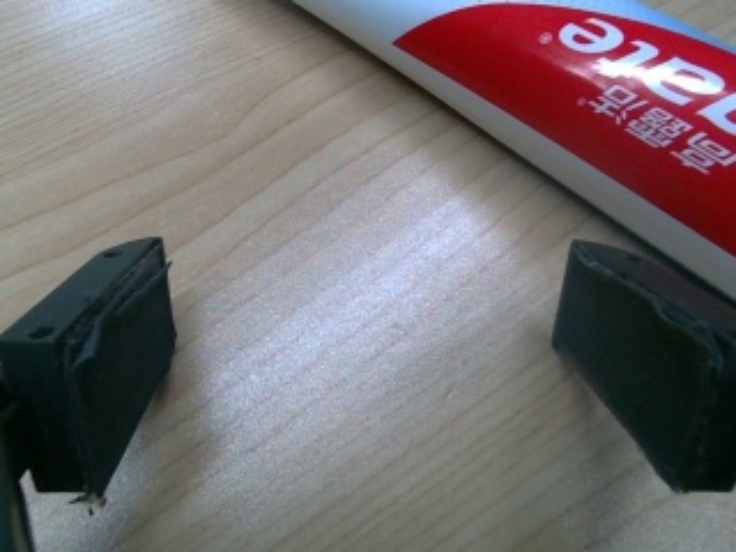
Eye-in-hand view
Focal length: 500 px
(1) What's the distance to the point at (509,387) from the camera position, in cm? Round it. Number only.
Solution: 10
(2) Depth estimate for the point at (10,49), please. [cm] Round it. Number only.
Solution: 13
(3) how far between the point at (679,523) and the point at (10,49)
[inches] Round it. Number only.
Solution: 8
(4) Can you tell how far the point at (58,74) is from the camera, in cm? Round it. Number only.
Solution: 13
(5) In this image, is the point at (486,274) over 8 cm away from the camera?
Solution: Yep.
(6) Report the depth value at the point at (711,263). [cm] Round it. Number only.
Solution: 10
